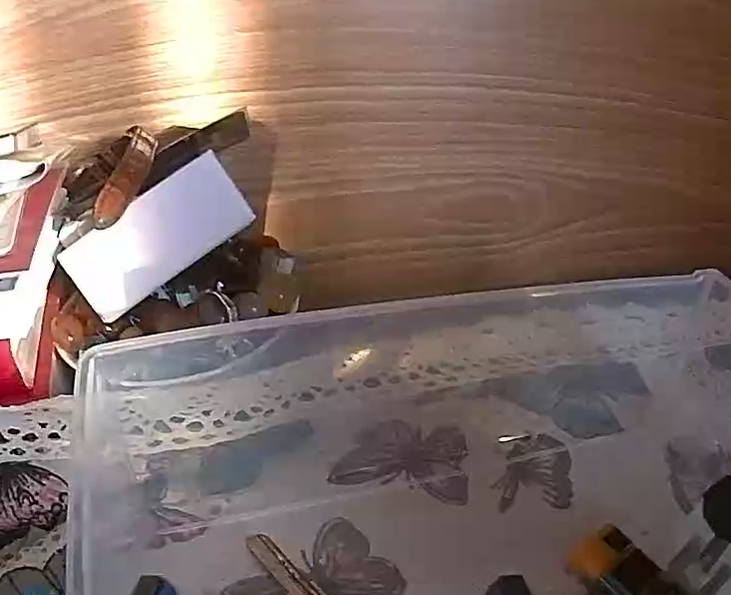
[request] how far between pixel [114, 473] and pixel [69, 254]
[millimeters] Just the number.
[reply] 85
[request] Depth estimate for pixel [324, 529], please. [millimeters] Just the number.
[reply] 205
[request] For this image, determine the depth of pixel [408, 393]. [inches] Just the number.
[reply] 10.7
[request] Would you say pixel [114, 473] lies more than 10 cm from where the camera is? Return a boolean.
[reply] True
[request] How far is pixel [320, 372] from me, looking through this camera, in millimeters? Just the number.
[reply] 255
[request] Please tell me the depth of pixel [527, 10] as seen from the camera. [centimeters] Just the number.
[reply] 29.4
